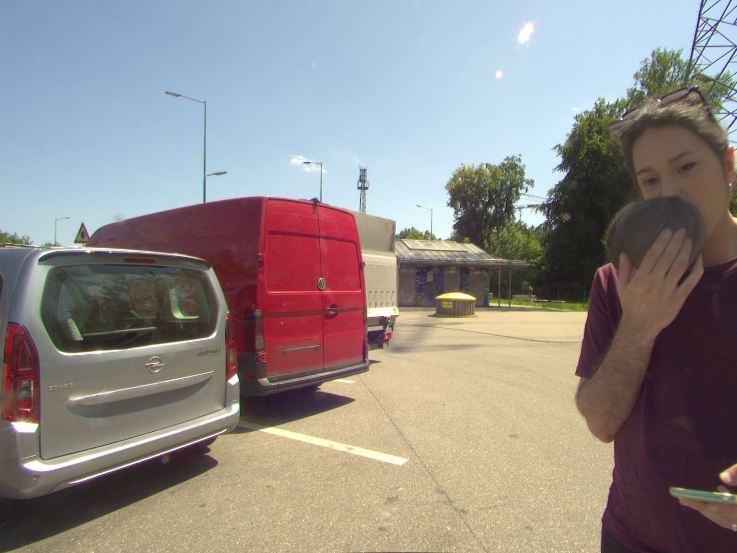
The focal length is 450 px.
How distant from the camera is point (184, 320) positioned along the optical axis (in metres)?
3.75

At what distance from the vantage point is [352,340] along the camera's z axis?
598 cm

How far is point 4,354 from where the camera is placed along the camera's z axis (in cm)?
279

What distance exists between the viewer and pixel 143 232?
670cm

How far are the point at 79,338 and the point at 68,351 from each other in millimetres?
255

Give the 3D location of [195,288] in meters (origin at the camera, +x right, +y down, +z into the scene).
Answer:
(-1.47, 0.10, 3.94)

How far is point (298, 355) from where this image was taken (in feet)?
17.3

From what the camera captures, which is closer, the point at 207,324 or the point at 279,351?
the point at 207,324

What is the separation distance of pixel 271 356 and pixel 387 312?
443 cm

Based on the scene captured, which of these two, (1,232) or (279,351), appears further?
(1,232)

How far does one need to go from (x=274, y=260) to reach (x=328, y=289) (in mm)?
852

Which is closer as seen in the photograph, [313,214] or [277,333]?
[277,333]

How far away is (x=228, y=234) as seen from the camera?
17.5 feet

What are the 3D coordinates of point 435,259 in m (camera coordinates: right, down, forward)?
(4.15, -1.02, 28.03)

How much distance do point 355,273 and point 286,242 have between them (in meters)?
1.20

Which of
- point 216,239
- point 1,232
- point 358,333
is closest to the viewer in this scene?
point 216,239

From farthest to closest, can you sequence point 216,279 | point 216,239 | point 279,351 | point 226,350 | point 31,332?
point 216,239
point 279,351
point 216,279
point 226,350
point 31,332

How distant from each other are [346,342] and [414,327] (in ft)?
38.2

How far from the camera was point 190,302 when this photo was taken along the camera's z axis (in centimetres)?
375

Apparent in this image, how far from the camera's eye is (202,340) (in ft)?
12.3

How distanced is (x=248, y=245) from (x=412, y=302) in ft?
80.6

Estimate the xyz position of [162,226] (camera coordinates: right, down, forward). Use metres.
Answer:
(-2.80, -0.65, 6.37)

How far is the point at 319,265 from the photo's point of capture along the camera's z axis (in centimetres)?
557
